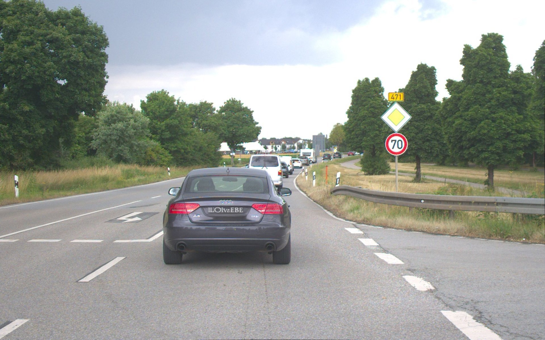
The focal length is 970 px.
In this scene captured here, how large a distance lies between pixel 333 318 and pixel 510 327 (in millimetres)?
1668

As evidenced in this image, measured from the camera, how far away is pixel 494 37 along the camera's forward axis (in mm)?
64543

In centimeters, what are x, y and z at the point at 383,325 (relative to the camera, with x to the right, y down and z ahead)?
(104, 146, 897)

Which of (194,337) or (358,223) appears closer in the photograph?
(194,337)

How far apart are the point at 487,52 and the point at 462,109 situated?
406cm

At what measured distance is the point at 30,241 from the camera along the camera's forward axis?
17866mm

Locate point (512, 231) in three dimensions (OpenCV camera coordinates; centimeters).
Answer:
(457, 122, 1835)

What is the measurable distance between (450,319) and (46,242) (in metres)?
10.1

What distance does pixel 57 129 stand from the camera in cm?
5145

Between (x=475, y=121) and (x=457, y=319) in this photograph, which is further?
(x=475, y=121)

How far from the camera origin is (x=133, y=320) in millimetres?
9154

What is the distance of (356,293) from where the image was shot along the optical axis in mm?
11020

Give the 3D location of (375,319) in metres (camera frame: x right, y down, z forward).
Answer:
(1.00, 1.45, 9.28)

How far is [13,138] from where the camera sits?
48882 mm

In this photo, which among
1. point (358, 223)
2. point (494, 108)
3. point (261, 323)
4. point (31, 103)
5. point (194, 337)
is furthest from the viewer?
point (494, 108)

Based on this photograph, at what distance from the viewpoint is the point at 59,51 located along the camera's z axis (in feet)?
164

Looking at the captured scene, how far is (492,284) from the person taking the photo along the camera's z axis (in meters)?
11.9

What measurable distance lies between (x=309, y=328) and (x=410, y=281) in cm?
363

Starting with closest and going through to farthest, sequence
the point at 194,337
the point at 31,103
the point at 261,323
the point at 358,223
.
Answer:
the point at 194,337, the point at 261,323, the point at 358,223, the point at 31,103

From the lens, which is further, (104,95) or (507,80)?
(507,80)

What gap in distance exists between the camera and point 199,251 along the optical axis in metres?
12.9

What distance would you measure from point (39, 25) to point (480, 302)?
43491mm

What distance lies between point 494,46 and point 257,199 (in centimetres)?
5357
